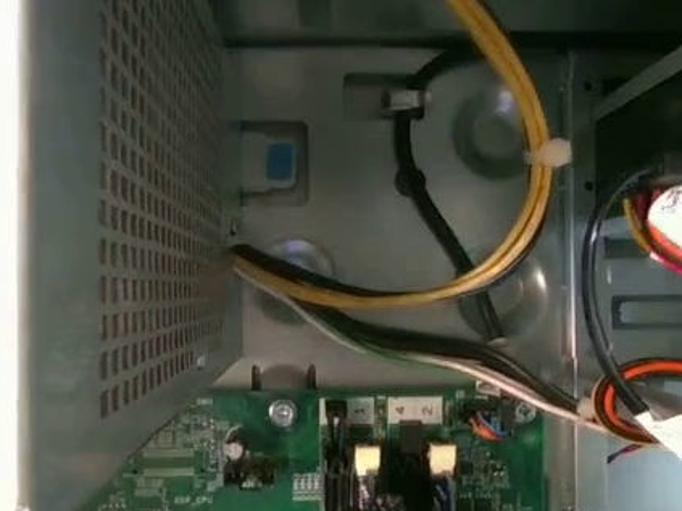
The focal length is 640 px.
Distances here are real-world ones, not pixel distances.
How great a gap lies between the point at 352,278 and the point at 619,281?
84 mm

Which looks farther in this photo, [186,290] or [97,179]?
[186,290]

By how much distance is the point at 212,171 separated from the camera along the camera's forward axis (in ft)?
0.482

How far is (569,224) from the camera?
0.667ft

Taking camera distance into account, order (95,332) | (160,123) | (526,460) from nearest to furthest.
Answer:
(95,332) < (160,123) < (526,460)

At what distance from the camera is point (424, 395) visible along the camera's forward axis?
19.3cm

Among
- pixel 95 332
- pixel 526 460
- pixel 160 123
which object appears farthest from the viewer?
pixel 526 460

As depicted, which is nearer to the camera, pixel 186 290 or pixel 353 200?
pixel 186 290

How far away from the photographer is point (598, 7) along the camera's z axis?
17.5 cm

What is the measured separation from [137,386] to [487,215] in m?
0.148

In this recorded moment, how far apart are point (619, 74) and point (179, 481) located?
185 millimetres

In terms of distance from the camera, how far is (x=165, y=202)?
0.100 m

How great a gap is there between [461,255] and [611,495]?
0.093 metres

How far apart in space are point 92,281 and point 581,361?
0.559 ft

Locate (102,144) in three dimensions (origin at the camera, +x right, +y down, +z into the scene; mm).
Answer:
(-26, -12, 70)

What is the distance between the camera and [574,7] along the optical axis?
0.574ft

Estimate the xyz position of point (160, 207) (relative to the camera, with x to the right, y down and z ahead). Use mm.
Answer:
(-28, -7, 98)

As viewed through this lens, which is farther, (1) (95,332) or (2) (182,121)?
(2) (182,121)

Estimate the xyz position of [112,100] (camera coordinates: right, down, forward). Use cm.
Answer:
(-2.6, -1.8, 7.4)

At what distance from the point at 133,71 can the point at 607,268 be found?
0.538ft

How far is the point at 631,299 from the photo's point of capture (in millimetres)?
201

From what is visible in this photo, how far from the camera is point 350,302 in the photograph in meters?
0.164

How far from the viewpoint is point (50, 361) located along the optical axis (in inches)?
2.14
